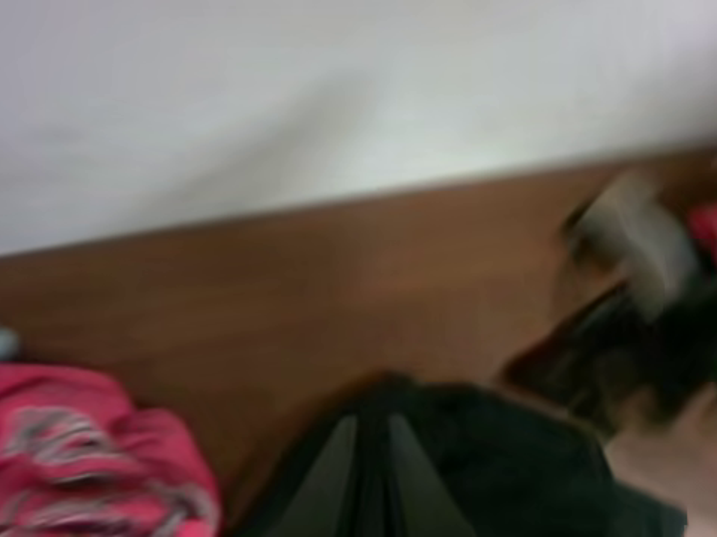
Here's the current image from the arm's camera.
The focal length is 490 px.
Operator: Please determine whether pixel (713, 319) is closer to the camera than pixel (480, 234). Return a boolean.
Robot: True
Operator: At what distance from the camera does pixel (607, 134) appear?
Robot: Looks like 66.8 cm.
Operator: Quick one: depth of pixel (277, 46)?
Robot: Roughly 39.8 cm from the viewpoint.
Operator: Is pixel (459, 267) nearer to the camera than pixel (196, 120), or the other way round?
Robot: I'd say pixel (196, 120).
